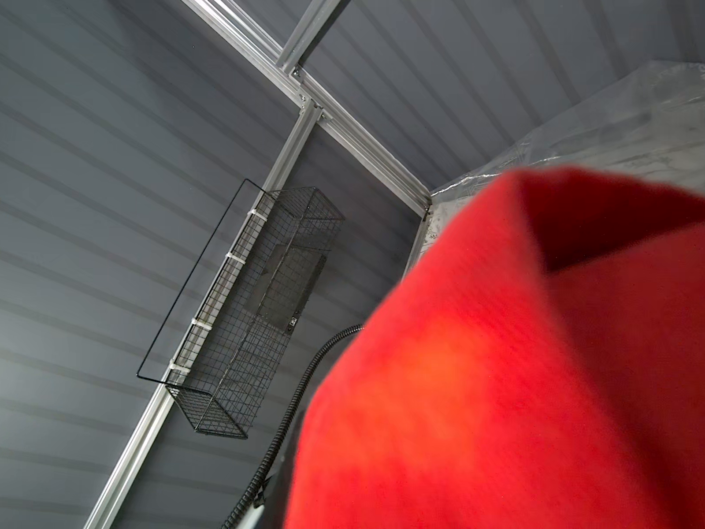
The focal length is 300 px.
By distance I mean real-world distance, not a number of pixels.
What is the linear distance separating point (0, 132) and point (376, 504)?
2.066 ft

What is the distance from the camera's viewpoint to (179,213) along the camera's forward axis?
505 millimetres

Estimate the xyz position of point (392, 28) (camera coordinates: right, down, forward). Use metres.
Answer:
(0.063, -0.359, 0.483)

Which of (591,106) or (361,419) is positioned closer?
(361,419)

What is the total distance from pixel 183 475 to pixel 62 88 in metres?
0.61

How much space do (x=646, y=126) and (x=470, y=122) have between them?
0.24 metres

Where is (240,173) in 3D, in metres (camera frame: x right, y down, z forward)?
(-0.222, -0.166, 0.566)

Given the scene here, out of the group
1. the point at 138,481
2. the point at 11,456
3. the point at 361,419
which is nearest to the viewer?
the point at 361,419

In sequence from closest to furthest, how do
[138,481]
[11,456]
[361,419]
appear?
[361,419], [11,456], [138,481]

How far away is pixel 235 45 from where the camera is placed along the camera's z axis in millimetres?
566

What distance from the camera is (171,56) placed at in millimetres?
504

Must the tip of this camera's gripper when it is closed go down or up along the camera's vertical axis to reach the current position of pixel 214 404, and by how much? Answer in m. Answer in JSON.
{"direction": "down", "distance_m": 0.179}

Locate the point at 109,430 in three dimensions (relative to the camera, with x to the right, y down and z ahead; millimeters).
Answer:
(-379, 242, 442)

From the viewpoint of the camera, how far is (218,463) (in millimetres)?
531

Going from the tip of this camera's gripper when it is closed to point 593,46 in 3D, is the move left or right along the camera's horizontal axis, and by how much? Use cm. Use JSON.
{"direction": "right", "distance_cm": 31.7}

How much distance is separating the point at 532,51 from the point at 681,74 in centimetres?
17.0

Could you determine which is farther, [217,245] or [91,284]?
[217,245]

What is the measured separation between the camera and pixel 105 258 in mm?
444

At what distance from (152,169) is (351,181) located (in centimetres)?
40.7

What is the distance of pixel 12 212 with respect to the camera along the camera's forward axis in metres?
0.39

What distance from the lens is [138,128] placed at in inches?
18.66

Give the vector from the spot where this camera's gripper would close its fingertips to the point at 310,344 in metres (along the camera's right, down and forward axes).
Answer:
(-0.089, 0.111, 0.542)

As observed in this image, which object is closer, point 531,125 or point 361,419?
point 361,419

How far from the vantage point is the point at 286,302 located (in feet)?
1.62

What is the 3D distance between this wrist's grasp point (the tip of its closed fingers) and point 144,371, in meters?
0.52

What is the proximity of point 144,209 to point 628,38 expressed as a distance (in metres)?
0.71

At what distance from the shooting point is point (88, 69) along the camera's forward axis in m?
0.44
